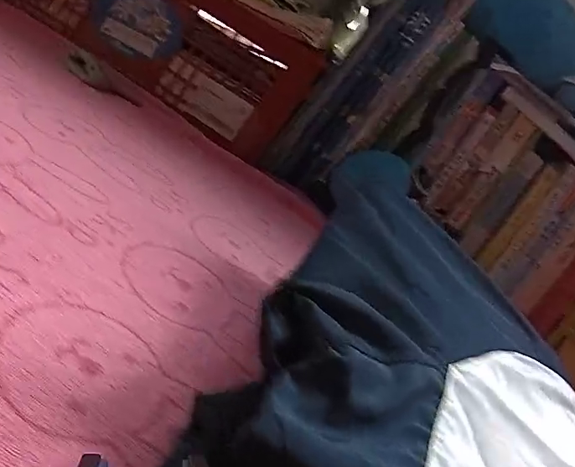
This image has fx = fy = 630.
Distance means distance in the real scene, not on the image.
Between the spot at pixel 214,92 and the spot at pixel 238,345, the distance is 37.9 cm.
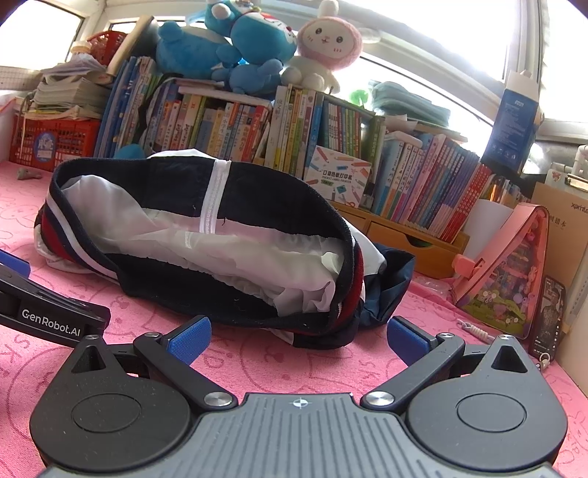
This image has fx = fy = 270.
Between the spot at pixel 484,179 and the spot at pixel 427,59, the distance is 36.6 cm.
